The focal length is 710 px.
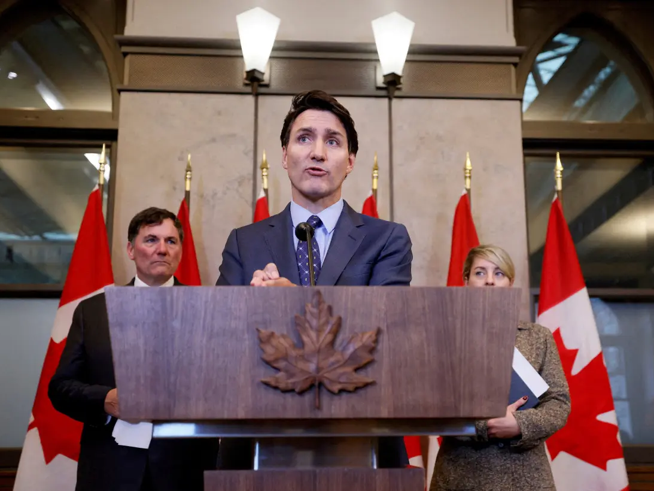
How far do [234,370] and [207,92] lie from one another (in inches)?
115

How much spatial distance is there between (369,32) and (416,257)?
1.29 meters

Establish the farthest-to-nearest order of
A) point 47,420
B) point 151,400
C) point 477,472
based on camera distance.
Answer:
point 47,420
point 477,472
point 151,400

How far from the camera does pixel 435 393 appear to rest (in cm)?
110

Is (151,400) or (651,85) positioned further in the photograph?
(651,85)

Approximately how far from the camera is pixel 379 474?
45.5 inches

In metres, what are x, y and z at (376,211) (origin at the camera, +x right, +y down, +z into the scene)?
(0.24, -0.16, 3.43)

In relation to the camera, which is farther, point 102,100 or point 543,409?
point 102,100

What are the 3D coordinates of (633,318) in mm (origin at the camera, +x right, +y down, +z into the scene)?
(1708, 409, 4001)

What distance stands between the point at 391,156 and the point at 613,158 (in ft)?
4.67

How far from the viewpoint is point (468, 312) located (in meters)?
1.11

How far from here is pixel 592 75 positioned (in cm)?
436

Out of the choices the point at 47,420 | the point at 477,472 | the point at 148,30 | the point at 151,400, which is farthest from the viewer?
the point at 148,30

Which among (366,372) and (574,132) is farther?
(574,132)

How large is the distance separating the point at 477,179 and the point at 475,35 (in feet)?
2.79

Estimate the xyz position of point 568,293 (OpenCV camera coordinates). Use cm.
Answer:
(115, 23, 344)

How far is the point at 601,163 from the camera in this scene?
4231mm

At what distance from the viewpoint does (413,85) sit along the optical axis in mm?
3909

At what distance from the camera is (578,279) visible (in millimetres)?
3432

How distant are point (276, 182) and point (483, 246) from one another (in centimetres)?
142

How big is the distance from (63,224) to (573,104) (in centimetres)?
304

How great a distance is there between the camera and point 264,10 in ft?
12.0

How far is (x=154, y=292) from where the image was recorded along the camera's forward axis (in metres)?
1.09
